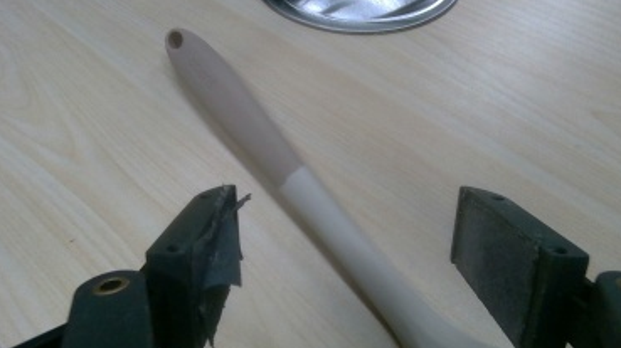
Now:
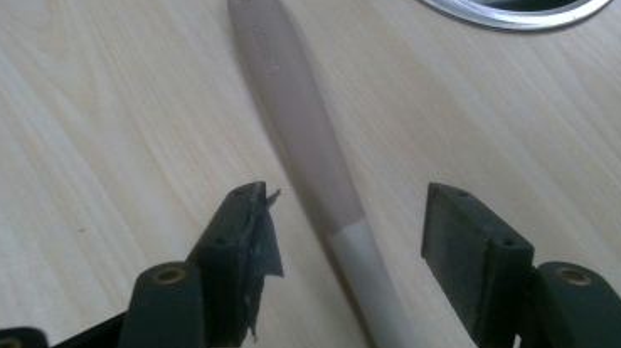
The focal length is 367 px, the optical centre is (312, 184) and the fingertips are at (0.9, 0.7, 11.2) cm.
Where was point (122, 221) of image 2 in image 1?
[106, 226]
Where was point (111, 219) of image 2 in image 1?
[97, 226]
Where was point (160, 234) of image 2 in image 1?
[140, 228]
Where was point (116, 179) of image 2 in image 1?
[98, 196]
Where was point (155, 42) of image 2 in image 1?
[116, 97]
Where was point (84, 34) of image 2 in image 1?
[58, 103]
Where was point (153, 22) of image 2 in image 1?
[113, 84]
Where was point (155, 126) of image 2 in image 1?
[126, 153]
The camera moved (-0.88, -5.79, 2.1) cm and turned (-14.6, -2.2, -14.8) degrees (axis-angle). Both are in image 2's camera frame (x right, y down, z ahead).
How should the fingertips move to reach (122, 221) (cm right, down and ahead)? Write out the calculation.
Same point in image 1: (106, 226)
Lens distortion: small
Corrected for the turn = (106, 226) rotated by (14.6, 2.2, 14.8) degrees = (128, 80)
Shift in y = 80 - 221 = -141 px
Pixels from centre = 80 - 184 = -104 px
Depth = (focal length × move down - pixels from centre × move ahead) / shift = (367 × (-5.79) - (-104) × 2.1) / (-141) = (-2124.93 - (-218.4)) / (-141) = -1906.53 / (-141) = 13.5 cm
Right of the camera = (x - centre x) × depth / focal length = (122 - 312) × 13.5 / 367 = -7.0 cm
Down from the camera = (y - centre y) × depth / focal length = (221 - 184) × 13.5 / 367 = 1.4 cm
Offset = (right, down, depth) - fingertips = (-7.0, 1.4, 13.5) - (0.9, 0.7, 11.2) = (-7.9, 0.7, 2.3) cm
Would the fingertips close on that exact spot? no
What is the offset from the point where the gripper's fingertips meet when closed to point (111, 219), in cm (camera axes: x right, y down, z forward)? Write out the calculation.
Same point in image 1: (97, 226)
Lens distortion: small
Corrected for the turn = (97, 226) rotated by (14.6, 2.2, 14.8) degrees = (119, 78)
Shift in y = 78 - 219 = -141 px
Pixels from centre = 78 - 184 = -106 px
Depth = (focal length × move down - pixels from centre × move ahead) / shift = (367 × (-5.79) - (-106) × 2.1) / (-141) = (-2124.93 - (-222.6)) / (-141) = -1902.33 / (-141) = 13.5 cm
Right of the camera = (x - centre x) × depth / focal length = (111 - 312) × 13.5 / 367 = -7.4 cm
Down from the camera = (y - centre y) × depth / focal length = (219 - 184) × 13.5 / 367 = 1.3 cm
Offset = (right, down, depth) - fingertips = (-7.4, 1.3, 13.5) - (0.9, 0.7, 11.2) = (-8.3, 0.6, 2.3) cm
Would the fingertips close on that exact spot? no
